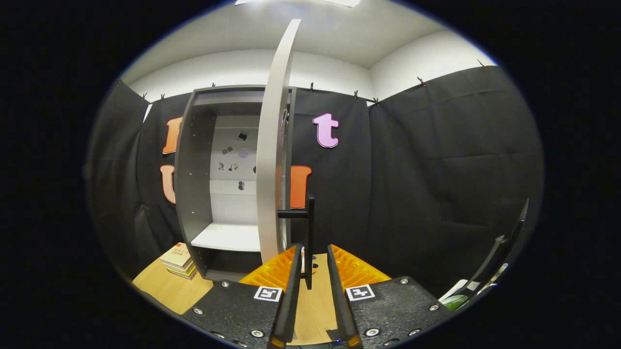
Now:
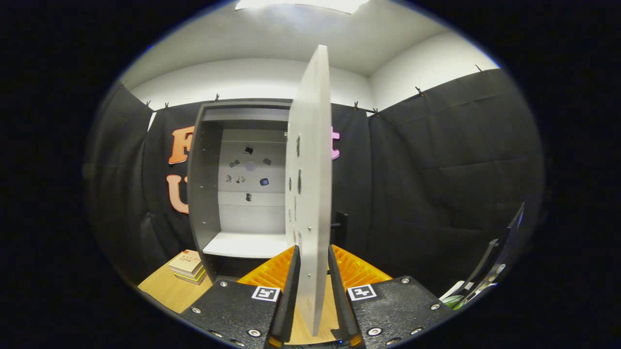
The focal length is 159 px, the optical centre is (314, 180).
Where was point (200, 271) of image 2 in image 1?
[191, 265]
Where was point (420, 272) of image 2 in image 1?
[422, 270]
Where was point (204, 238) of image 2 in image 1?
[193, 229]
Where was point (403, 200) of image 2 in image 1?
[404, 192]
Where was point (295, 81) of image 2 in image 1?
[294, 71]
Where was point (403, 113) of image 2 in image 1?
[405, 103]
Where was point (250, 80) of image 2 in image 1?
[247, 69]
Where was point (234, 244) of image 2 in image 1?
[224, 235]
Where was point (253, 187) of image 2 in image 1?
[246, 175]
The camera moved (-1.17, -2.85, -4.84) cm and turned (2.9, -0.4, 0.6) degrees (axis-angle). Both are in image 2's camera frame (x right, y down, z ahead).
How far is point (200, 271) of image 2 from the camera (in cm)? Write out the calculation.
Same point in image 1: (191, 265)
Lens distortion: too large to triangulate
Depth by eye ≈ 50.7 cm
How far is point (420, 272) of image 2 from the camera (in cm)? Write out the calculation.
Same point in image 1: (422, 270)
Lens distortion: too large to triangulate
Depth by eye ≈ 69.0 cm
